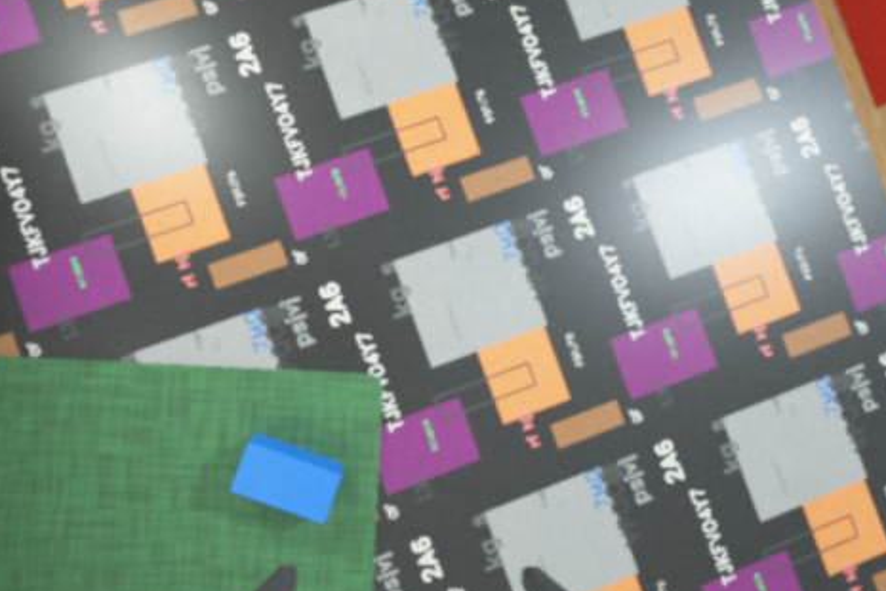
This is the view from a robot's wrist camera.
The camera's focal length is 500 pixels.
Measured from the fingertips in the gripper frame, point x=616, y=124 lies 19.3 cm to the right, 25.0 cm up and 26.5 cm forward.
The block near x=288, y=477 lies roughly 22.1 cm from the fingertips.
Right now, point x=309, y=265 is 28.6 cm from the gripper tips.
